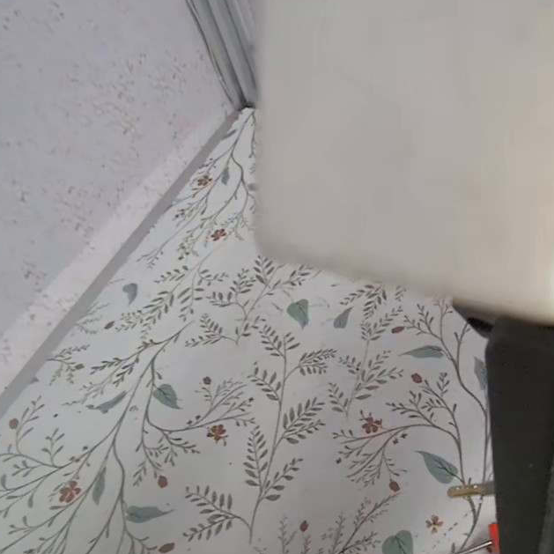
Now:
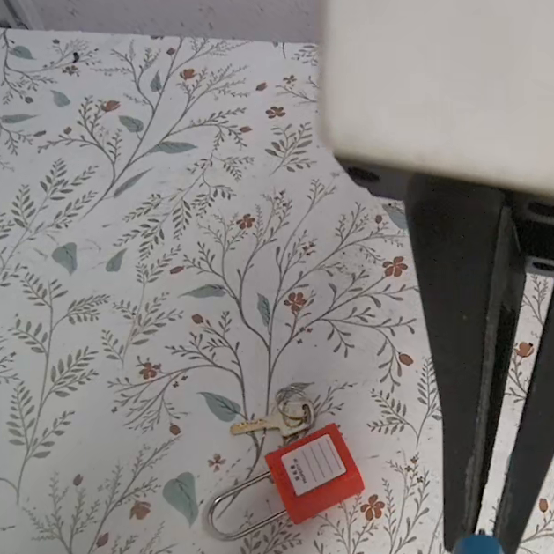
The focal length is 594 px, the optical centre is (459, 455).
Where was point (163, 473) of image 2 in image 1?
[382, 528]
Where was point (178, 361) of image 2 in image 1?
[398, 418]
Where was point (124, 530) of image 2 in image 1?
out of view
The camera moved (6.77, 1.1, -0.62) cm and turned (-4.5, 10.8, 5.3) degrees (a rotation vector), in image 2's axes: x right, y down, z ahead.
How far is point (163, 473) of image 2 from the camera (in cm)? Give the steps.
In image 1: (382, 528)
Lens distortion: small
Corrected for the turn = (382, 528) rotated by (4.5, -10.8, -5.3) degrees = (270, 495)
Shift in x = 270 − 163 = 107 px
Pixels from centre = 270 − 459 = -189 px
Depth = (focal length × move right − pixels from centre × move ahead) / shift = (594 × 6.77 − (-189) × (-0.62)) / 107 = (4021.38 − 117.18) / 107 = 3904.2 / 107 = 36.5 cm
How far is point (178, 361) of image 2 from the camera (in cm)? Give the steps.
In image 1: (398, 418)
Lens distortion: small, but non-square pixels can throw off triangulation
Estimated depth ≈ 39.9 cm
